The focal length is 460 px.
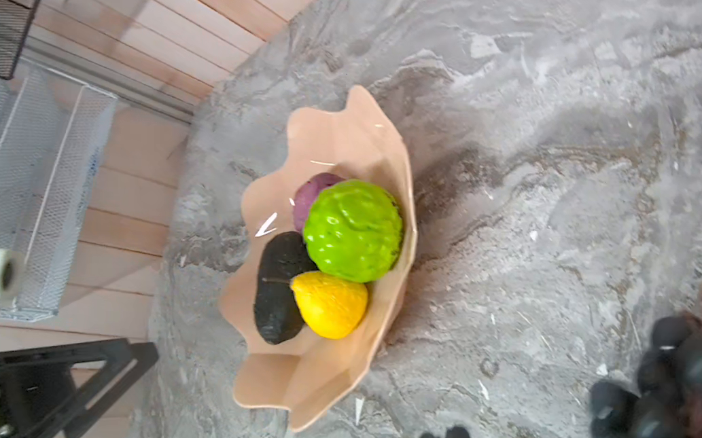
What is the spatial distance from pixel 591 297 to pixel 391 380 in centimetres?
17.0

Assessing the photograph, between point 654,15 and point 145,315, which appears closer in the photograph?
point 654,15

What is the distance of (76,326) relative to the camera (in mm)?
836

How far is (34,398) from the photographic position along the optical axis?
13.13 inches

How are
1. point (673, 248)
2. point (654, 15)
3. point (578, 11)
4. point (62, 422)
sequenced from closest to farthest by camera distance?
point (673, 248)
point (654, 15)
point (578, 11)
point (62, 422)

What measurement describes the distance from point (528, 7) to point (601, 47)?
79 mm

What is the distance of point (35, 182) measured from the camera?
0.729m

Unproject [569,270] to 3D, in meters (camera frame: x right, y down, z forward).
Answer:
(0.131, 0.029, 0.256)

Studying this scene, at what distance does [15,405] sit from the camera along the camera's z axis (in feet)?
1.037

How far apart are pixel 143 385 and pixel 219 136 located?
14.67 inches

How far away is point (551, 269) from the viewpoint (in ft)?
0.871

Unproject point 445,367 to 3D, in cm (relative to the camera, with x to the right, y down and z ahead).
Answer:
(6.7, 9.7, 31.5)

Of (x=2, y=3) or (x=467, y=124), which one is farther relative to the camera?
(x=2, y=3)

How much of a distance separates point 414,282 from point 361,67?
0.813 ft

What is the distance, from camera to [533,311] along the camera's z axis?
0.270 meters

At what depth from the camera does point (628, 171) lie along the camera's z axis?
23.8 cm

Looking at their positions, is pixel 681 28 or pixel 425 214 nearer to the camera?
pixel 681 28

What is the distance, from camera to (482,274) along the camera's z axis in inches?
12.10

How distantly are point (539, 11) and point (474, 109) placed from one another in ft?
0.276

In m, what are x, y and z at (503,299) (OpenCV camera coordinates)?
(0.101, 0.050, 0.289)

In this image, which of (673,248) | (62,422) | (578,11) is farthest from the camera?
(62,422)

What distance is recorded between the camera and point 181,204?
0.852 metres

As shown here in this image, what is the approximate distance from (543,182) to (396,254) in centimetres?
12.2
